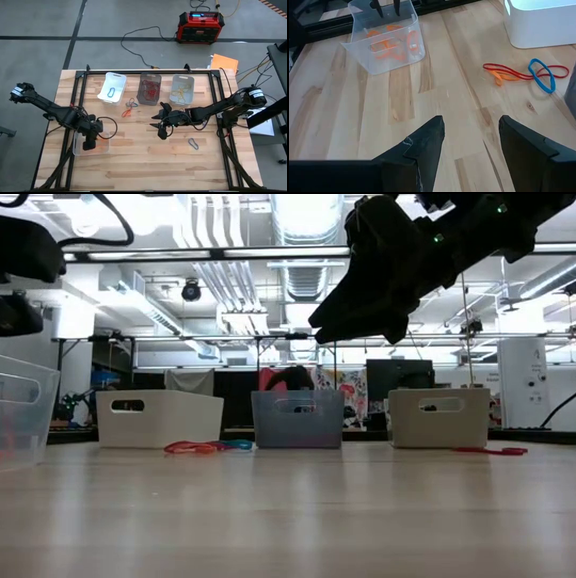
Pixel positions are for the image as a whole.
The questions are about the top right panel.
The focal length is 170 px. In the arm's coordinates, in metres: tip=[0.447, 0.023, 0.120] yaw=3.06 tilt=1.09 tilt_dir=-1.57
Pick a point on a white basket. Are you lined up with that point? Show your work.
White basket: pixel (565, 21)
Spot straight below the gripper: (483, 180)
Gap right in the image ≈ 0.161 m
Gap up in the image ≈ 0.225 m
Image right, in the arm's axes = (cos(yaw), sin(yaw)) = (cos(3.06), sin(3.06)) = (-0.997, 0.082)
Image up, in the arm's axes = (-sin(yaw), cos(yaw)) = (-0.082, -0.997)
Move = gap right × image right + gap up × image up = 0.161 × (-0.997, 0.082) + 0.225 × (-0.082, -0.997) = (-0.179, -0.211) m
New position = tip + move = (0.447, 0.023) + (-0.179, -0.211) = (0.268, -0.188) m
Distance to move = √((-0.179)² + (-0.211)²) = 0.277 m
Lined up (within 0.02 m)? 0.277 ≥ 0.02, so no
